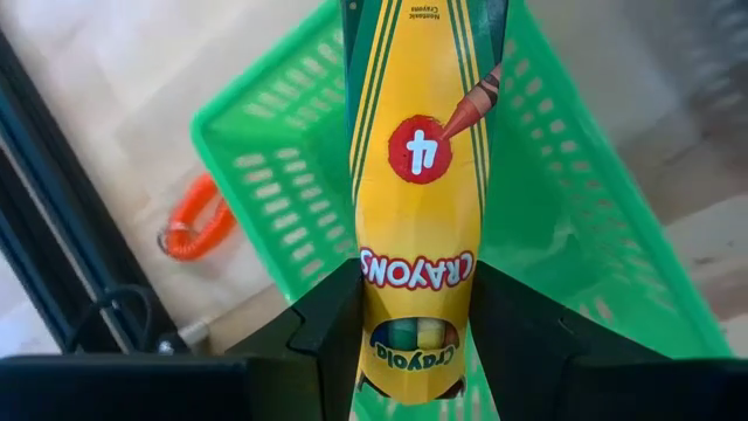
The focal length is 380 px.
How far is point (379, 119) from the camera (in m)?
0.081
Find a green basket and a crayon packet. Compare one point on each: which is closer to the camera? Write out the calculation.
Green basket: at (573, 232), depth ≈ 15.6 cm
Crayon packet: at (424, 45), depth ≈ 7.6 cm
Comparison: 7.6 < 15.6
Answer: crayon packet
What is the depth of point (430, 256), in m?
0.084
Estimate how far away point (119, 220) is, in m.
0.235
